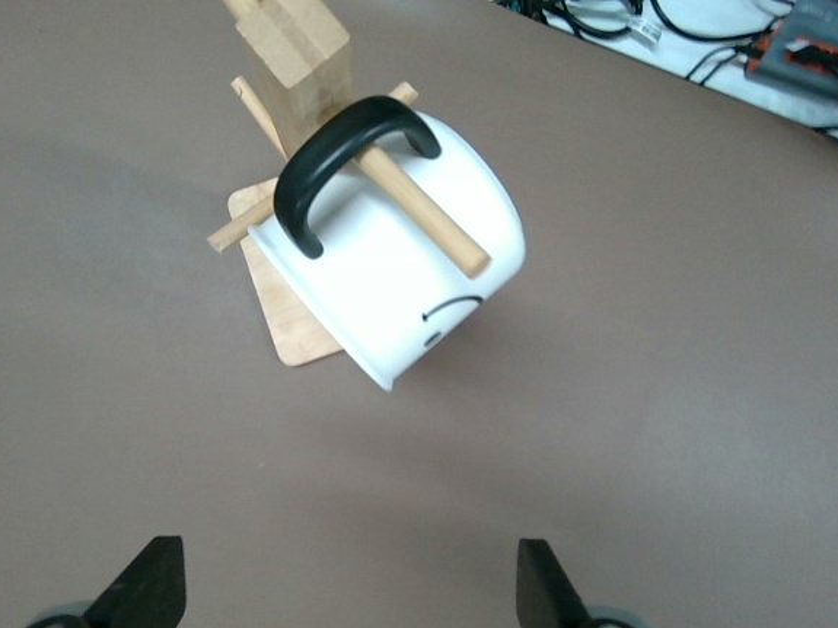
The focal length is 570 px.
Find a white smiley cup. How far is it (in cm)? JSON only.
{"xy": [379, 284], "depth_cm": 21.4}
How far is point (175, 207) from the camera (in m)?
0.500
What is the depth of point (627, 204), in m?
0.512
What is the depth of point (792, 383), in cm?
51.5
